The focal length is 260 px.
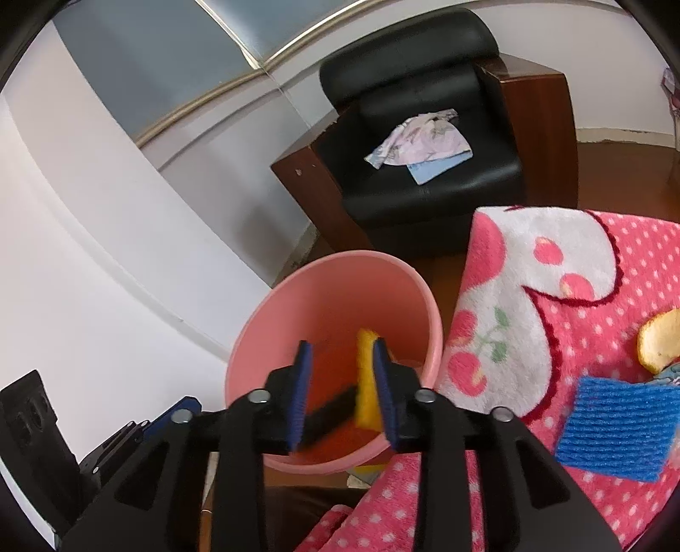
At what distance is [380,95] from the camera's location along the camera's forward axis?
89.7cm

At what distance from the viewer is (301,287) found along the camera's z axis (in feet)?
1.026

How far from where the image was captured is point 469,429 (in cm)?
6.8

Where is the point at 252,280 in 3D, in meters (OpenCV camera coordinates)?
(-0.315, 0.005, 0.891)

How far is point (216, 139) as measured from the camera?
95.2cm

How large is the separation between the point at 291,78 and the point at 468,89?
0.962m

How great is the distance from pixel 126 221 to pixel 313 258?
915mm

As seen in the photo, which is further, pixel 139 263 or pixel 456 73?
pixel 456 73

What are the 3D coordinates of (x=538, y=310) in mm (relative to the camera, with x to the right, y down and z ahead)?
(154, 24, 161)

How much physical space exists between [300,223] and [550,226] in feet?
4.262

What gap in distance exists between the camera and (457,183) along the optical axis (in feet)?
1.897

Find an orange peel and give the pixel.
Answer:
(661,344)

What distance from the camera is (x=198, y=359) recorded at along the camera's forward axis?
0.807 metres

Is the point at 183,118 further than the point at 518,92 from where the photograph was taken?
Yes

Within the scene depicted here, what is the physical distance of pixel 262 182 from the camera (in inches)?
46.64

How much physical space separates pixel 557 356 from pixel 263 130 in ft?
4.701

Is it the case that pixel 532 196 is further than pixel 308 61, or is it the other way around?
pixel 308 61

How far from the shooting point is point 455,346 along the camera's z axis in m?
0.178
